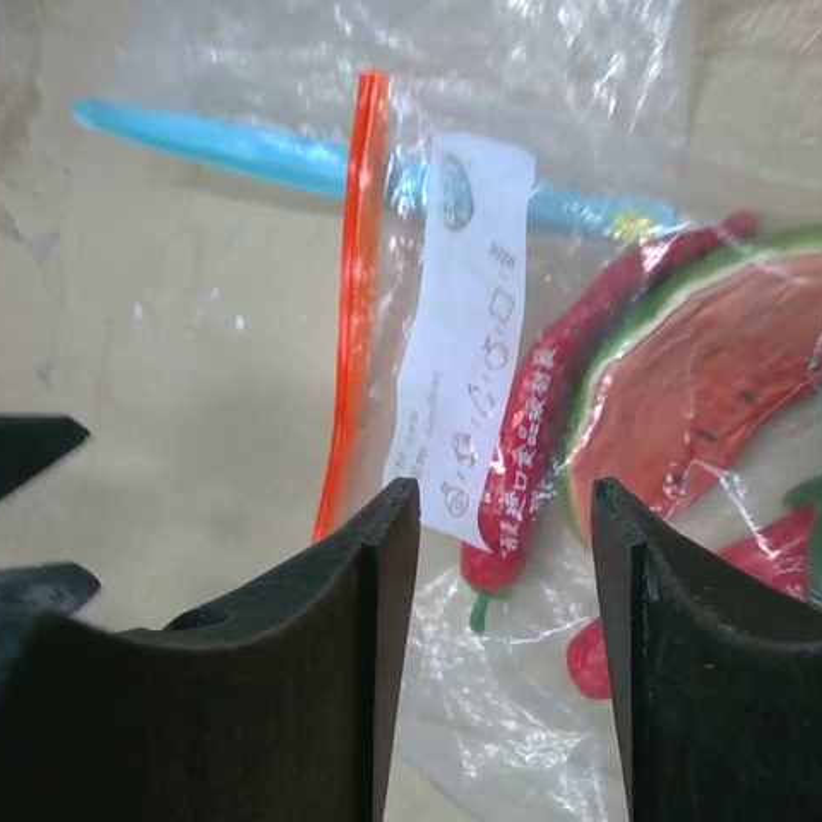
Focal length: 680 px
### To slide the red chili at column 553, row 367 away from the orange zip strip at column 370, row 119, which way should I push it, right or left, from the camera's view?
right

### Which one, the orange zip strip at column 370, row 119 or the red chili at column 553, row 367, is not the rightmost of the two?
the orange zip strip

